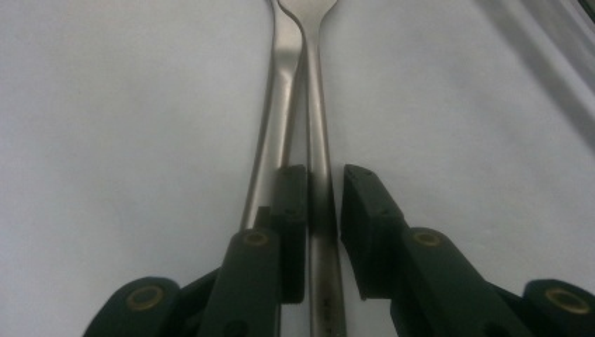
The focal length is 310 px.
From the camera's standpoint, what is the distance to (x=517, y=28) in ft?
0.358

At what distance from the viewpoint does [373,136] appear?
11.1cm

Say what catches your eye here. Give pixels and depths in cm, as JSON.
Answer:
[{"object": "metal fork", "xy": [319, 127], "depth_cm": 10.2}]

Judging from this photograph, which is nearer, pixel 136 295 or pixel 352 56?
pixel 136 295

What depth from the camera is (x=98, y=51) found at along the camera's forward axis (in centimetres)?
11.2

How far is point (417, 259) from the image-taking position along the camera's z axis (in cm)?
6.1

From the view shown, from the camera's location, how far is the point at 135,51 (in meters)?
0.111

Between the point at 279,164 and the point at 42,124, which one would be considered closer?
the point at 279,164

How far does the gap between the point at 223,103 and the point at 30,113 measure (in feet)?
0.238

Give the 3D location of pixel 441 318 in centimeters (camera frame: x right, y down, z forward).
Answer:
(2.3, 2.4, 4.9)

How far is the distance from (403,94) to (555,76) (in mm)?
55

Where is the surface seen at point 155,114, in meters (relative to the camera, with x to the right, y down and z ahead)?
(-0.052, -0.020, 0.112)

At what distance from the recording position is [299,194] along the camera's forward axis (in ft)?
0.258

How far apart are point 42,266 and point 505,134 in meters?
0.179

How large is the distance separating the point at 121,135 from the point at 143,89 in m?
0.019

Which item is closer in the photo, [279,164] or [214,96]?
[279,164]

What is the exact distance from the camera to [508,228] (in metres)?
0.111

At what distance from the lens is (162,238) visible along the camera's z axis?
11.3 centimetres
